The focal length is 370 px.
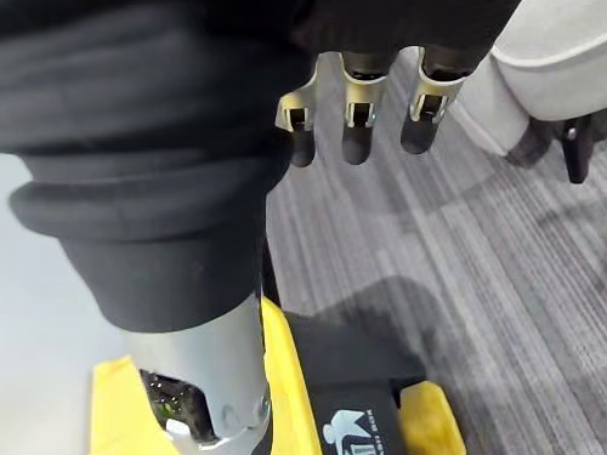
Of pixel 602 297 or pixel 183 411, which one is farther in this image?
pixel 602 297

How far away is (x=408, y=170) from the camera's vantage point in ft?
2.555

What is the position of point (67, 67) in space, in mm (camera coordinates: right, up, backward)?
(-26, 18, -41)

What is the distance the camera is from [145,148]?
0.045 m

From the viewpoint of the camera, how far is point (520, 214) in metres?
0.608

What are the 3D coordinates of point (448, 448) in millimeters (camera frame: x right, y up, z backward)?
(213, -325, -535)

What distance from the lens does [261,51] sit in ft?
0.161

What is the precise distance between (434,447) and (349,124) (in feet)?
1.782

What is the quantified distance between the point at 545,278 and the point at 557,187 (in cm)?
14.7

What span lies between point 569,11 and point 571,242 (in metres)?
0.374

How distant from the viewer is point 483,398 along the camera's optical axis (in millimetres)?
568

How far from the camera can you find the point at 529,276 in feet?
1.883

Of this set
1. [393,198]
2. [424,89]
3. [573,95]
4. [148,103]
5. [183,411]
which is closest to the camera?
[148,103]

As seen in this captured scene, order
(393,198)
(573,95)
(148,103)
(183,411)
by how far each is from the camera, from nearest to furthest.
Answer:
1. (148,103)
2. (183,411)
3. (573,95)
4. (393,198)

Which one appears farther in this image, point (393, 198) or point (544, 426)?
point (393, 198)

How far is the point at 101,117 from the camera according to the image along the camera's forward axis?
42 millimetres

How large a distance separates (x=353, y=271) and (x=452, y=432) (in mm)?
357

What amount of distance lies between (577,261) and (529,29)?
378 millimetres

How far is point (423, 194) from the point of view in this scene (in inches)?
29.14

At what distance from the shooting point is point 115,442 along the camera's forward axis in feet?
1.395

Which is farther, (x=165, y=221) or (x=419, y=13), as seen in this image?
(x=419, y=13)

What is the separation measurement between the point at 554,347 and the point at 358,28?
0.612m

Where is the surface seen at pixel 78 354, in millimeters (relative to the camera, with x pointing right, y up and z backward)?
(-322, -182, -518)
